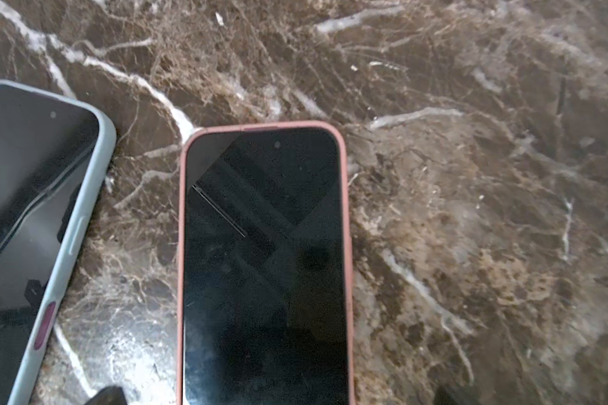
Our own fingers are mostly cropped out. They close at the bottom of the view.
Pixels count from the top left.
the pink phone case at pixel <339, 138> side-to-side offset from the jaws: 0.027 m right.
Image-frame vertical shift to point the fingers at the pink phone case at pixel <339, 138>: Up.
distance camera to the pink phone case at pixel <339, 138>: 0.137 m.
